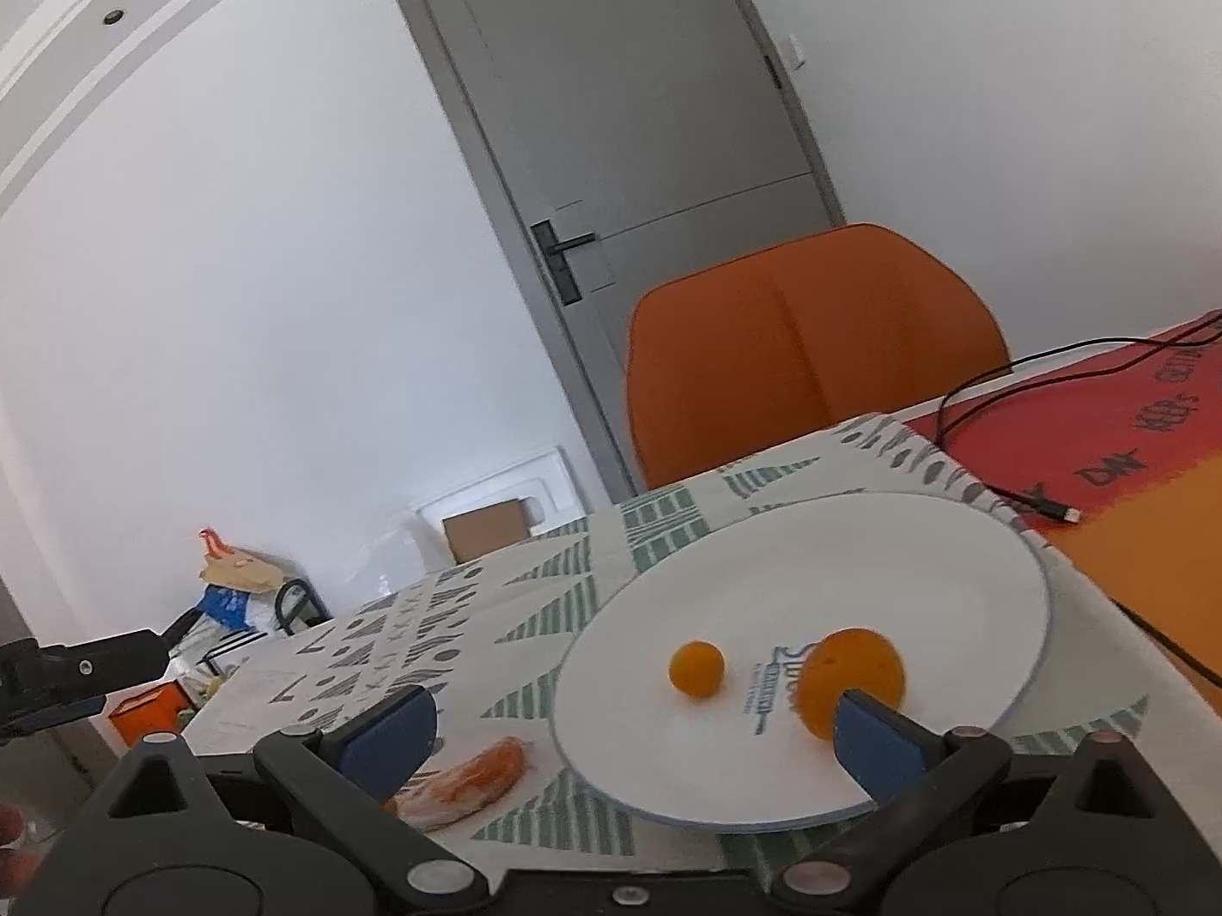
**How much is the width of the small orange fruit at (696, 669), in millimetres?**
Roughly 26mm.

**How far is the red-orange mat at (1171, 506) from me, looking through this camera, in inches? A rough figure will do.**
Roughly 10in.

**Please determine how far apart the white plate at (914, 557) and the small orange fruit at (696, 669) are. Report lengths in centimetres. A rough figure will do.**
Roughly 11cm.

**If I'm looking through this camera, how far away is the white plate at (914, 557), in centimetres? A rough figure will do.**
Roughly 28cm.

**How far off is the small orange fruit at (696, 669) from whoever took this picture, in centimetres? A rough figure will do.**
Roughly 27cm.

